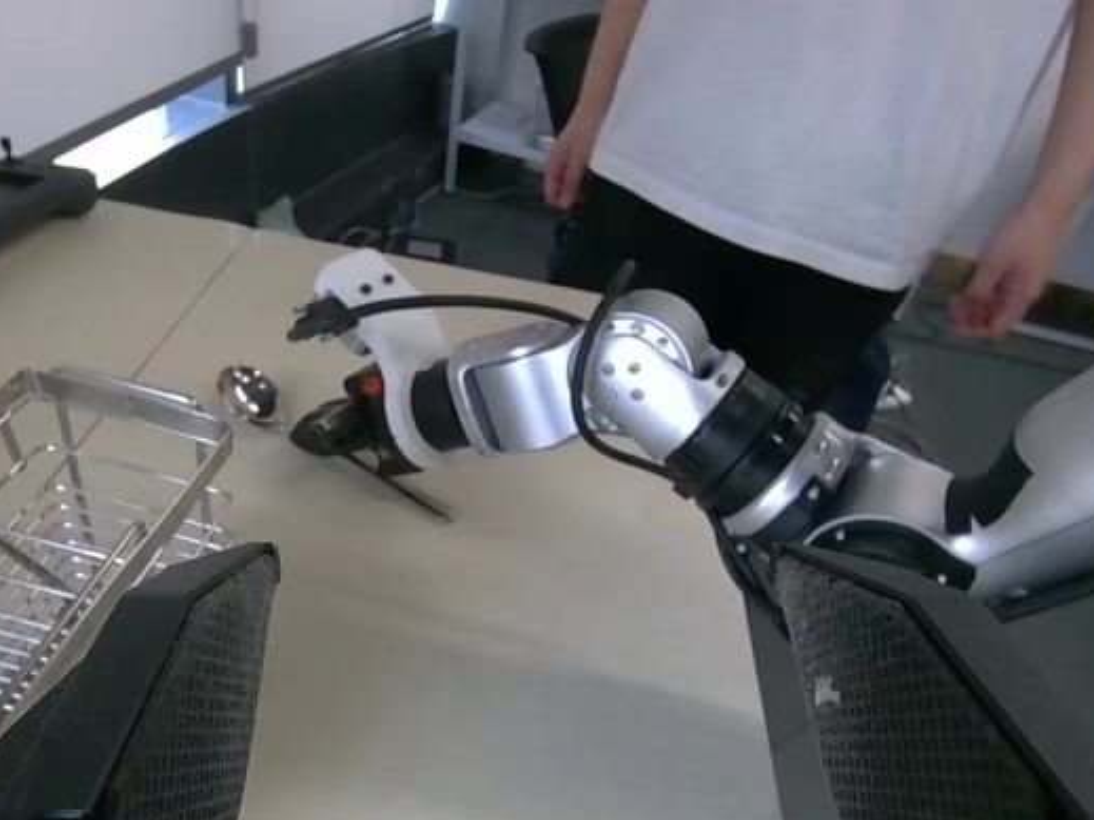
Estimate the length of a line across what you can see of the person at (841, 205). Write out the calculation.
Actual size ≈ 52.1 cm
Edges: (555, 205), (1078, 205)
Size in the image = 1078 − 555 = 523 px
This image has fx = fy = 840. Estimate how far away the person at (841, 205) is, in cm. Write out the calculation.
Depth = focal length × actual size ÷ size in the image = 840 × 52.1 ÷ 523 = 83.7 cm
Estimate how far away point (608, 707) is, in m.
0.391
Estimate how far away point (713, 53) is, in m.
0.825
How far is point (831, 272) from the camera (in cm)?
86.2
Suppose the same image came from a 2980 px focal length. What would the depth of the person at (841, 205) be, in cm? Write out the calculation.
Depth = focal length × actual size ÷ size in the image = 2980 × 52.1 ÷ 523 = 296.9 cm
